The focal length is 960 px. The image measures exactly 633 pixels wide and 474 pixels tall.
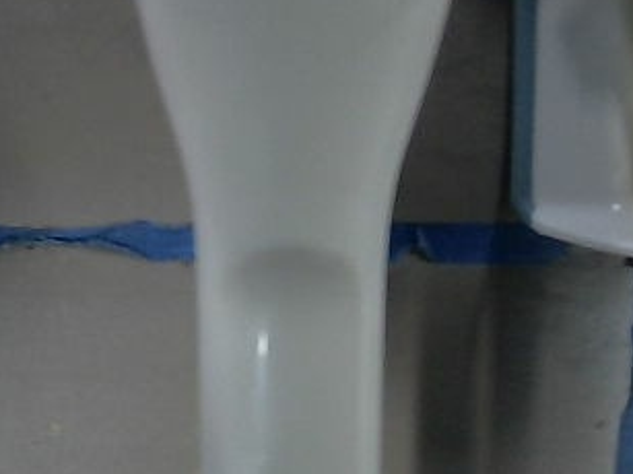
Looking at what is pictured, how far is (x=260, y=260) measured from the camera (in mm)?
148

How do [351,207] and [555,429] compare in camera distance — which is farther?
[555,429]

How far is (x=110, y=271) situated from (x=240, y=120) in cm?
8.2

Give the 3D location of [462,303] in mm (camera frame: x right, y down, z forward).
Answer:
(35, 16, 236)

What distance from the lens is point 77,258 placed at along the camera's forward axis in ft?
0.715

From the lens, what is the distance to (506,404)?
243 millimetres

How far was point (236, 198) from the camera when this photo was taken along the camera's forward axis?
151 millimetres

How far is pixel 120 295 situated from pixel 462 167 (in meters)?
0.086

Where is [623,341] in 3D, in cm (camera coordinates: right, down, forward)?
(7.6, 2.6, 24.6)

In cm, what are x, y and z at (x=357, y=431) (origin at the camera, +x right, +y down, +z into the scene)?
(0.6, 3.0, 14.9)

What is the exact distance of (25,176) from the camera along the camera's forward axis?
0.697 feet

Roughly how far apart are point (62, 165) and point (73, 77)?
0.020 m

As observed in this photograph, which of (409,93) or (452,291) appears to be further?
(452,291)

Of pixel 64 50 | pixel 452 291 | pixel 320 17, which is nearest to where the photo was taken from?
pixel 320 17

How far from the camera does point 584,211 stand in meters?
0.232

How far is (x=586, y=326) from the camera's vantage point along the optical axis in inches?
9.57

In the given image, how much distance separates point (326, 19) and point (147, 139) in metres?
0.078

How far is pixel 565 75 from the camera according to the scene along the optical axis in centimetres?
22.8

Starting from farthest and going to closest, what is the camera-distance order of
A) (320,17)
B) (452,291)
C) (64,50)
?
(452,291), (64,50), (320,17)

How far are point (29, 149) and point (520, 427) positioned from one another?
13.8cm

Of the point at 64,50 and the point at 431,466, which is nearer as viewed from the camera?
the point at 64,50

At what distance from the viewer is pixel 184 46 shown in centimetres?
15.4

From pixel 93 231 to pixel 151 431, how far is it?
0.051 metres
